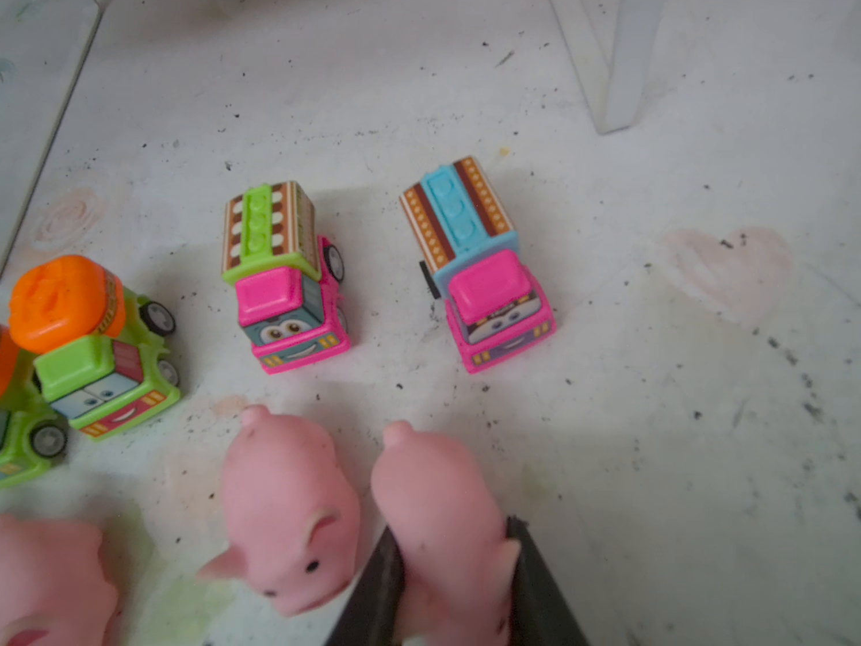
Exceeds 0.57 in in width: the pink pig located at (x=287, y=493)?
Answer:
Yes.
